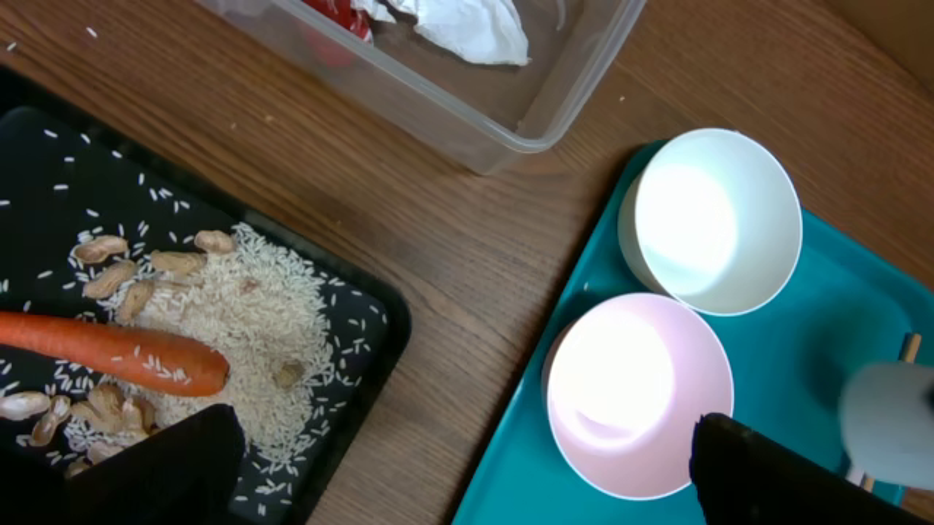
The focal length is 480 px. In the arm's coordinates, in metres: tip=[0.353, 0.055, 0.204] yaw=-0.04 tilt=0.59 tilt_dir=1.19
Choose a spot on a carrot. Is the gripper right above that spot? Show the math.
Carrot: pixel (95, 344)
Spot straight below the gripper: (396, 347)
Gap right in the image ≈ -0.160 m
Gap up in the image ≈ 0.003 m
Image right, in the arm's axes = (cos(yaw), sin(yaw)) = (cos(-0.04), sin(-0.04)) = (0.999, -0.040)
Image up, in the arm's axes = (-sin(yaw), cos(yaw)) = (0.040, 0.999)
Move = gap right × image right + gap up × image up = -0.160 × (0.999, -0.040) + 0.003 × (0.040, 0.999) = (-0.160, 0.009) m
New position = tip + move = (0.353, 0.055) + (-0.160, 0.009) = (0.193, 0.064) m
Length of the move = √((-0.160)² + 0.009²) = 0.160 m
Lined up (within 0.02 m)? 0.160 ≥ 0.02, so no
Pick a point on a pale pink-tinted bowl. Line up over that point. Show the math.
Pale pink-tinted bowl: pixel (631, 461)
Spot straight below the gripper: (396, 347)
Gap right in the image ≈ 0.152 m
Gap up in the image ≈ -0.075 m
Image right, in the arm's axes = (cos(yaw), sin(yaw)) = (cos(-0.04), sin(-0.04)) = (0.999, -0.040)
Image up, in the arm's axes = (-sin(yaw), cos(yaw)) = (0.040, 0.999)
Move = gap right × image right + gap up × image up = 0.152 × (0.999, -0.040) + (-0.075) × (0.040, 0.999) = (0.149, -0.081) m
New position = tip + move = (0.353, 0.055) + (0.149, -0.081) = (0.502, -0.026) m
Length of the move = √(0.149² + (-0.081)²) = 0.170 m
Lined up to begin with (within 0.02 m)? 0.170 ≥ 0.02, so no
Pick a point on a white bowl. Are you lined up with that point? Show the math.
White bowl: pixel (711, 206)
Spot straight below the gripper: (396, 347)
Gap right in the image ≈ 0.226 m
Gap up in the image ≈ 0.100 m
Image right, in the arm's axes = (cos(yaw), sin(yaw)) = (cos(-0.04), sin(-0.04)) = (0.999, -0.040)
Image up, in the arm's axes = (-sin(yaw), cos(yaw)) = (0.040, 0.999)
Move = gap right × image right + gap up × image up = 0.226 × (0.999, -0.040) + 0.100 × (0.040, 0.999) = (0.230, 0.091) m
New position = tip + move = (0.353, 0.055) + (0.230, 0.091) = (0.583, 0.146) m
Length of the move = √(0.230² + 0.091²) = 0.247 m
Lined up (within 0.02 m)? 0.247 ≥ 0.02, so no
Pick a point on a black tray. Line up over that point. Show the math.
Black tray: pixel (44, 216)
Spot straight below the gripper: (396, 347)
Gap right in the image ≈ -0.199 m
Gap up in the image ≈ 0.074 m
Image right, in the arm's axes = (cos(yaw), sin(yaw)) = (cos(-0.04), sin(-0.04)) = (0.999, -0.040)
Image up, in the arm's axes = (-sin(yaw), cos(yaw)) = (0.040, 0.999)
Move = gap right × image right + gap up × image up = -0.199 × (0.999, -0.040) + 0.074 × (0.040, 0.999) = (-0.196, 0.082) m
New position = tip + move = (0.353, 0.055) + (-0.196, 0.082) = (0.157, 0.137) m
Length of the move = √((-0.196)² + 0.082²) = 0.212 m
Lined up to begin with (within 0.02 m)? 0.212 ≥ 0.02, so no
